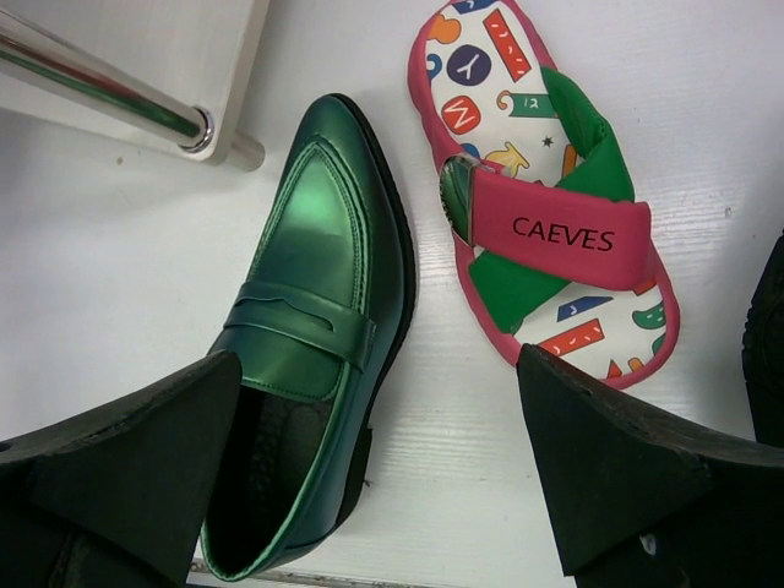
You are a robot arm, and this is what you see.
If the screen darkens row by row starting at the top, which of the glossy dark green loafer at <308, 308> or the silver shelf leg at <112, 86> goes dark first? the silver shelf leg
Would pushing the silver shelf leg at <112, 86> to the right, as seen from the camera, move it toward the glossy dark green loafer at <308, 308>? yes
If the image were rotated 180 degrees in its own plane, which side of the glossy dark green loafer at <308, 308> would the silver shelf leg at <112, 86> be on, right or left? right
